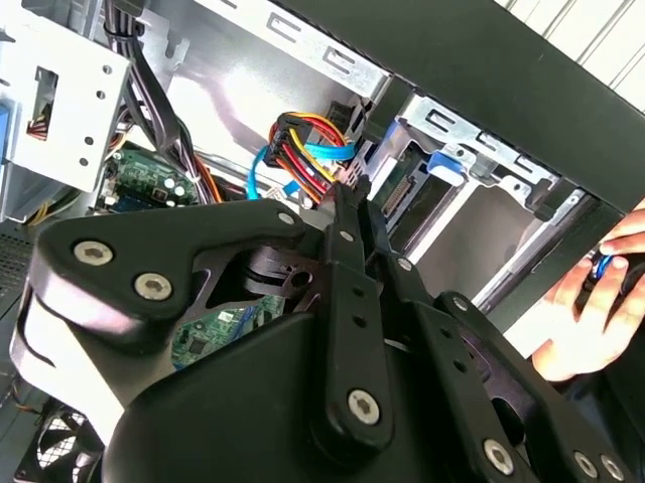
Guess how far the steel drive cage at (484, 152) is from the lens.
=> 16.8cm
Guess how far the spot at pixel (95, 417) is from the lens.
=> 6.6cm
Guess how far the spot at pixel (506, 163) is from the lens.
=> 17.1cm
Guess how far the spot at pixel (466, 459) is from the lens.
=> 6.4cm
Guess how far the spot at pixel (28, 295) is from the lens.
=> 7.0cm
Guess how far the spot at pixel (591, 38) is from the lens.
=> 31.0cm
